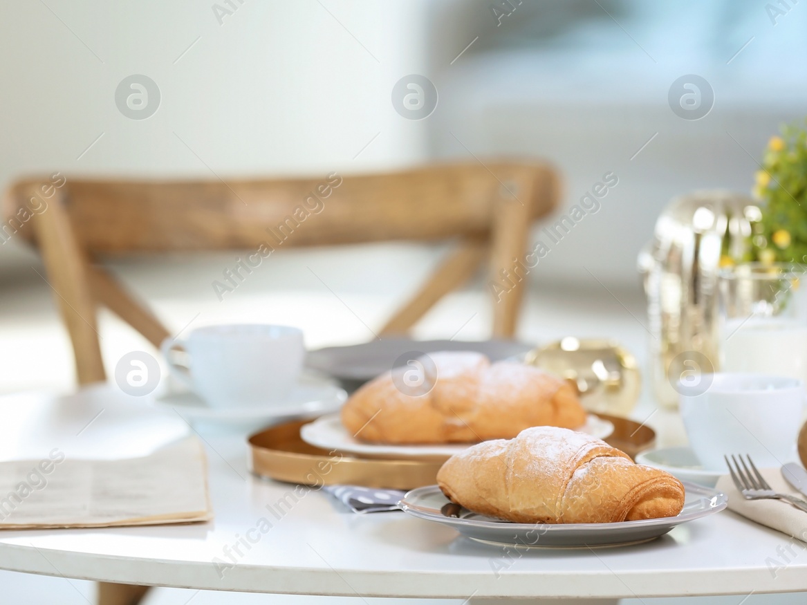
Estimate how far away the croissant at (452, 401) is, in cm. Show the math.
Opposite edges: (341, 409), (584, 409)
Real size: about 18.4 cm
Size in pixels = 584 - 341 = 243 px
Focal length: about 4120 px
Depth = focal length * real size / size in pixels = 4120 * 18.4 / 243 = 312.0 cm
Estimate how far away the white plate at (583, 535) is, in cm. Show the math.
Opposite edges: (401, 509), (725, 507)
Real size: about 23.0 cm
Size in pixels = sqrt((725 - 401)^2 + (509 - 507)^2) = 324 px
Depth = focal length * real size / size in pixels = 4120 * 23.0 / 324 = 292.5 cm
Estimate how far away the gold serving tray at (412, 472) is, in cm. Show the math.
Opposite edges: (251, 451), (653, 444)
Real size: about 29.9 cm
Size in pixels = sqrt((653 - 251)^2 + (451 - 444)^2) = 402 px
Depth = focal length * real size / size in pixels = 4120 * 29.9 / 402 = 306.4 cm
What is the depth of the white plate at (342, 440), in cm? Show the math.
Opposite edges: (299, 435), (611, 435)
Real size: about 23.6 cm
Size in pixels = 611 - 299 = 312 px
Depth = focal length * real size / size in pixels = 4120 * 23.6 / 312 = 311.6 cm
